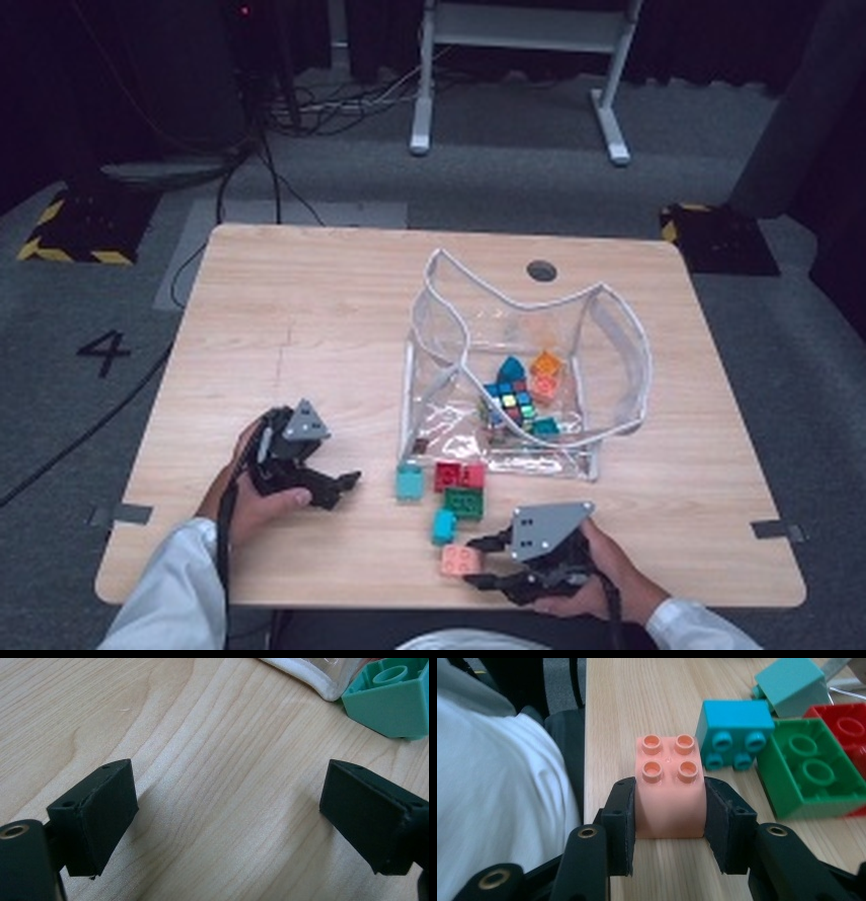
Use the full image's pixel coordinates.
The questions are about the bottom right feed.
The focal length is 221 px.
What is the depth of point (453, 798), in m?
0.11
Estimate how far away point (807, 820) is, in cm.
11.0
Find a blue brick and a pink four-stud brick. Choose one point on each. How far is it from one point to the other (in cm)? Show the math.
Blue brick: at (735, 729), depth ~ 10.1 cm
Pink four-stud brick: at (670, 784), depth ~ 8.4 cm
Offset across the image ~ 4.0 cm
Depth offset = 10.1 - 8.4 = 1.7 cm
Straight-line distance = sqrt(offset across the image**2 + depth offset**2) = sqrt(4.0**2 + 1.7**2) = 4.3 cm
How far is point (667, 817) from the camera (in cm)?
8.4
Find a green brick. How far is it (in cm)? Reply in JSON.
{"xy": [813, 773], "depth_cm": 10.2}
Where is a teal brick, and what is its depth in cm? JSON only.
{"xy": [794, 682], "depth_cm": 13.2}
